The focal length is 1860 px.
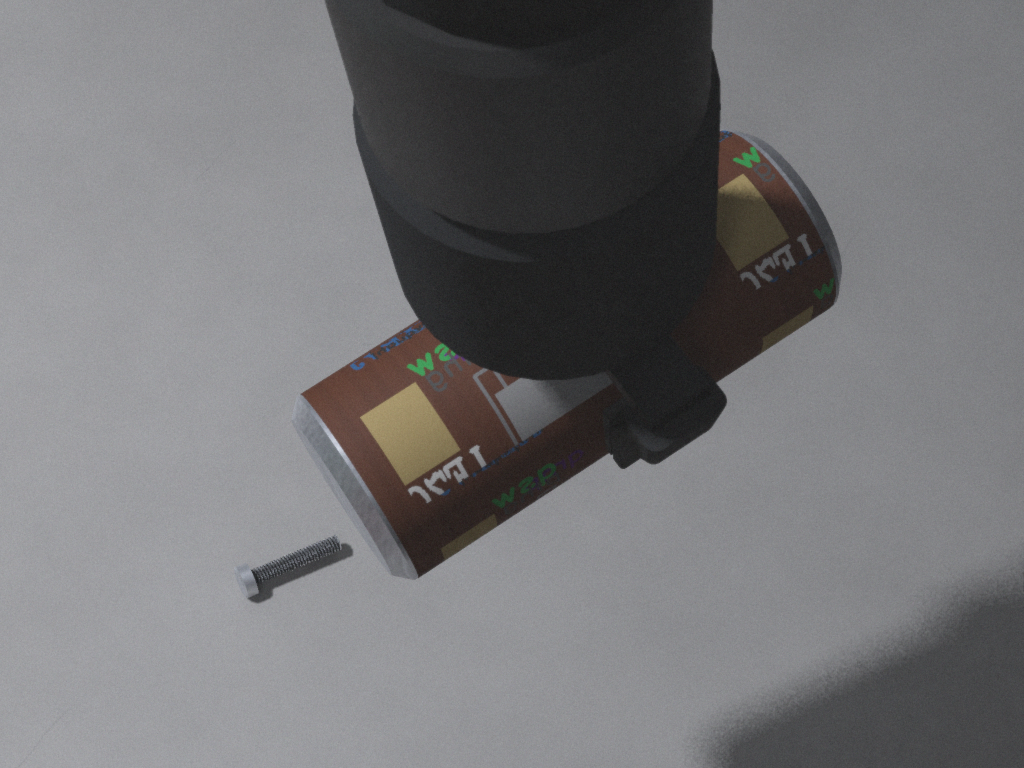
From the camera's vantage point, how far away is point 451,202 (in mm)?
332

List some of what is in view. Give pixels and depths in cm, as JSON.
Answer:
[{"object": "bolt", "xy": [282, 565], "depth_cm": 63.4}]

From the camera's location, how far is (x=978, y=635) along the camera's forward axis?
2.107 ft

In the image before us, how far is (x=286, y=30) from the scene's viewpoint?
2.587 ft

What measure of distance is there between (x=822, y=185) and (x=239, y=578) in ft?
0.957

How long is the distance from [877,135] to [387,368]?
39.3cm

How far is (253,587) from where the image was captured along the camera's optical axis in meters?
0.628

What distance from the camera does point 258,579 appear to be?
24.86 inches

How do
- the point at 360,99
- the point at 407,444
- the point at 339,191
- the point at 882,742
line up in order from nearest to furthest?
the point at 360,99 < the point at 407,444 < the point at 882,742 < the point at 339,191

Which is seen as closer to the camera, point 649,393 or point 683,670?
point 649,393

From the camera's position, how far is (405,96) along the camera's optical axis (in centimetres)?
30.4

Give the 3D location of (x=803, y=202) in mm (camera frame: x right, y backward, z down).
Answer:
(70, -447, -44)

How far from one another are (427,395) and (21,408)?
288 millimetres

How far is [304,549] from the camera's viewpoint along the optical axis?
637 millimetres

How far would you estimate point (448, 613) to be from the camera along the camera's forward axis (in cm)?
63.6

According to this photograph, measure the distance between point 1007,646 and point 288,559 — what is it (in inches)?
9.78

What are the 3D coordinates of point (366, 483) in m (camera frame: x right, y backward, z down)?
(-0.033, -0.427, 0.023)

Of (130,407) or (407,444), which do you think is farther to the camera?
(130,407)
